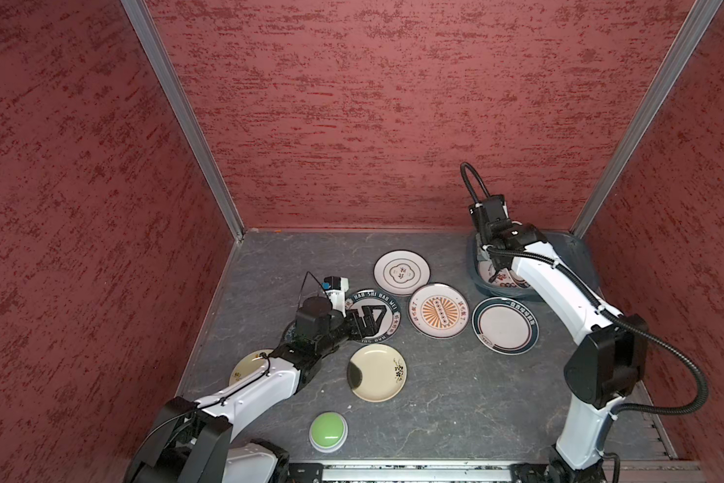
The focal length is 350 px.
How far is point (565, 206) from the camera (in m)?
1.209
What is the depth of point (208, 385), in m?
0.891
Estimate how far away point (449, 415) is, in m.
0.852
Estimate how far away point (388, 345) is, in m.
0.950
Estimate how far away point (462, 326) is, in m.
0.993
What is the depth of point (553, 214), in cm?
124.3
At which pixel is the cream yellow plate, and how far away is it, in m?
(385, 371), 0.917 m
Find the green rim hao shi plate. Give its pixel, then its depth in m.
(389, 325), 0.998 m
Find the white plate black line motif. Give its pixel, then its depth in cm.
(401, 271), 112.7 cm
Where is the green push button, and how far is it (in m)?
(328, 431), 0.801 m
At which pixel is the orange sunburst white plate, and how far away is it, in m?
(435, 308), 1.036 m
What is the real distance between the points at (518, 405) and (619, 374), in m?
0.407
